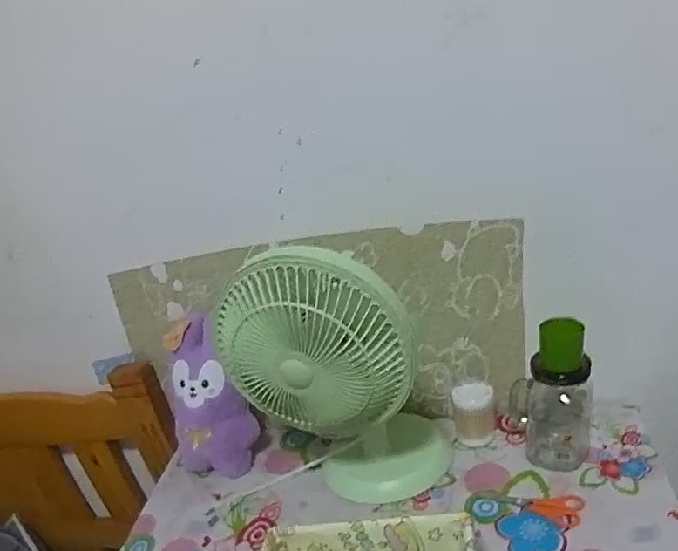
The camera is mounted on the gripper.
shallower of the spot at (x=368, y=178) and the spot at (x=16, y=357) - The spot at (x=368, y=178)
direct distance the spot at (x=592, y=29)–the spot at (x=467, y=204) - 27.0 cm
the spot at (x=592, y=29) vs the spot at (x=331, y=444) closest - The spot at (x=592, y=29)
depth offset the spot at (x=64, y=123) relative to the spot at (x=486, y=72) - 10.5 cm
the spot at (x=16, y=357) → the spot at (x=368, y=178) length - 70.0 cm
the spot at (x=467, y=204) distance from lens - 64.7 cm
